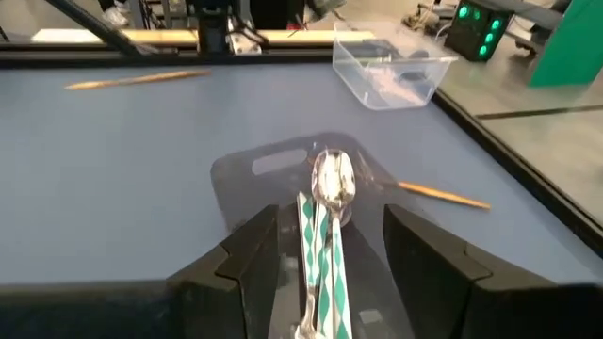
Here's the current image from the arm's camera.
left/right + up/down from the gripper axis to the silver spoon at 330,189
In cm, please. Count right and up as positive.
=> 2, -6
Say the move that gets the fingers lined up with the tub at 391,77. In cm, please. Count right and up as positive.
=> 13, 2
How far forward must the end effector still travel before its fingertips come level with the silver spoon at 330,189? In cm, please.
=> 16
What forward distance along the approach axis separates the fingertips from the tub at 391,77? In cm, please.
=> 39
